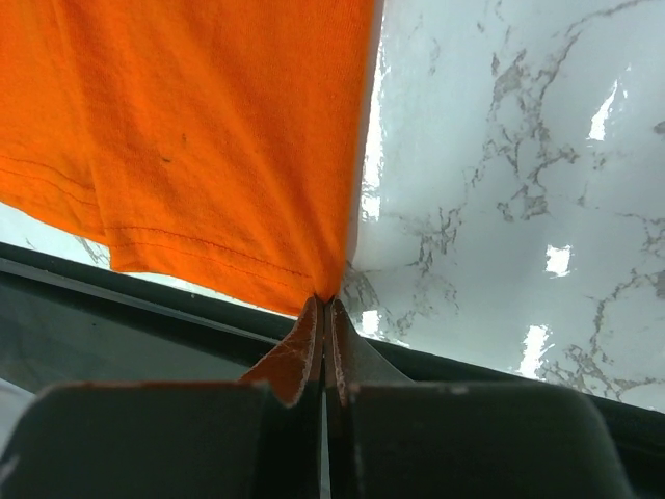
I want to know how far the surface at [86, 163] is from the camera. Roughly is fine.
17 centimeters
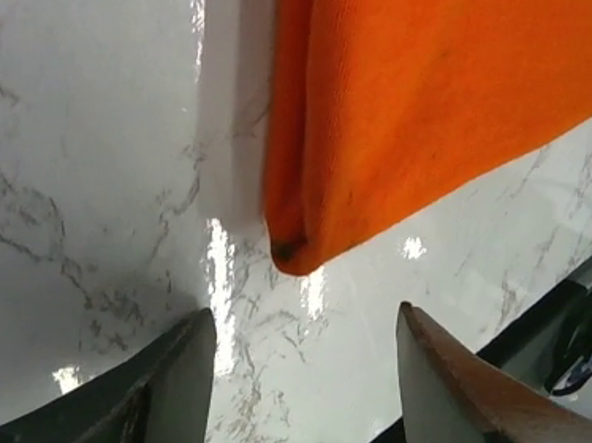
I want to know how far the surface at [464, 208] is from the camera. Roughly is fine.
23 centimeters
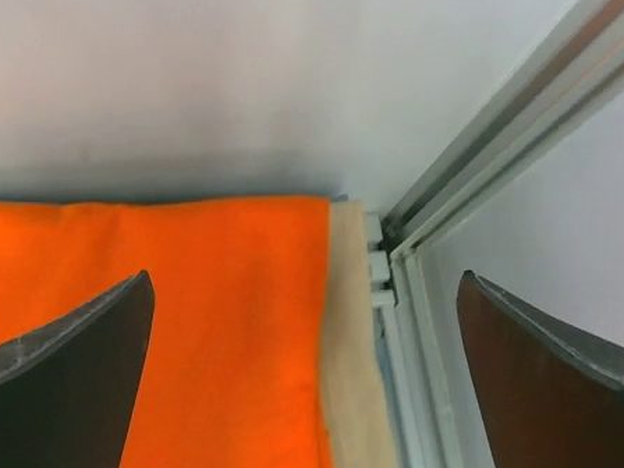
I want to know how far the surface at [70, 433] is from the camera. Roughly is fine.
10 centimeters
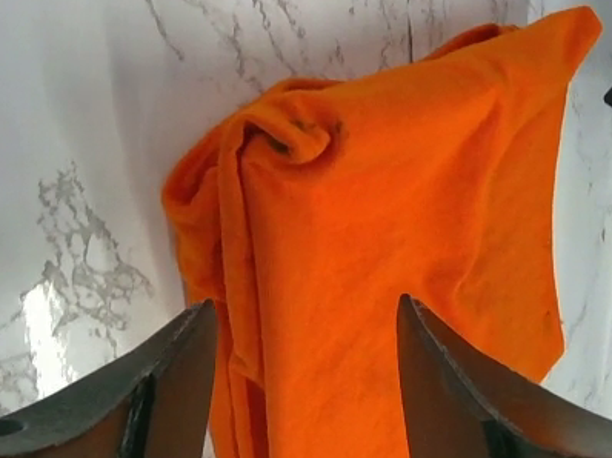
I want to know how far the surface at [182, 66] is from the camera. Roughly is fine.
18 centimeters
